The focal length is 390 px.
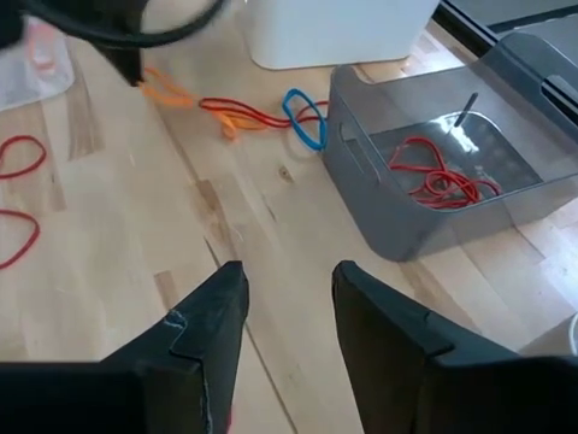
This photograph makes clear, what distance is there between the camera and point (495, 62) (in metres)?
0.351

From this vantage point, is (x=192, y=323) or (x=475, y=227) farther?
(x=475, y=227)

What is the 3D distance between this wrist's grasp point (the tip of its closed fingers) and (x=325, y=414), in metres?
0.164

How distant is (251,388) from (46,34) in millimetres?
322

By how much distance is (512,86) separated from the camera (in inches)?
14.12

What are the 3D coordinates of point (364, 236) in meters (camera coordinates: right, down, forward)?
(0.057, 0.015, 0.306)

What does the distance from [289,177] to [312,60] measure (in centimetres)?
14.8

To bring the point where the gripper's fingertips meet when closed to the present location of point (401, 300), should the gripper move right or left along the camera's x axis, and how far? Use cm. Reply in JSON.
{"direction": "right", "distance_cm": 2.1}

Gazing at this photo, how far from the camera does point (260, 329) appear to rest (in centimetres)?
26.0

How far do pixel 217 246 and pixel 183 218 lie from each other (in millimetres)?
36

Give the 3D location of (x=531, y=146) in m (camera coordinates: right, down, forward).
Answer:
(0.217, -0.063, 0.368)

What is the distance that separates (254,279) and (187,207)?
79mm

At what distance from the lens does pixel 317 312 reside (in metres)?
0.271

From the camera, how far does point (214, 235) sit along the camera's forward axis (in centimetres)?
29.3

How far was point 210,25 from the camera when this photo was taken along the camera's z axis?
432mm

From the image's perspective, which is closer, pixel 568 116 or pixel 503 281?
pixel 503 281

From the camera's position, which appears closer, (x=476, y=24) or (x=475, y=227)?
(x=475, y=227)

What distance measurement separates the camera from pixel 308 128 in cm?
36.3

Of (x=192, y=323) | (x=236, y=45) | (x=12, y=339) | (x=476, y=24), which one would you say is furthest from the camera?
(x=476, y=24)

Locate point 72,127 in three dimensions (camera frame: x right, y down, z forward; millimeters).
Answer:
(-193, -80, 333)

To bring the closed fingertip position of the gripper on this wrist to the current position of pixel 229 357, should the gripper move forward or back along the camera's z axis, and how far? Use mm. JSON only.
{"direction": "back", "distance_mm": 31}

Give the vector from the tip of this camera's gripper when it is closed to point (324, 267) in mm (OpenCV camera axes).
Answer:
(23, 19, 180)

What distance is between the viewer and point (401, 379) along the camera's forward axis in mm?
70

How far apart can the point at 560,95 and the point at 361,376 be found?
13.48 inches

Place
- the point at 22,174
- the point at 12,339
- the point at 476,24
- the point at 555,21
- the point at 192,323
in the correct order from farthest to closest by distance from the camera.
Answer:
the point at 555,21 > the point at 476,24 > the point at 22,174 > the point at 12,339 > the point at 192,323

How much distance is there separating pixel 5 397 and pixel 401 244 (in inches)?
10.37

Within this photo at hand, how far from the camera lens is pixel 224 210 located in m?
0.306
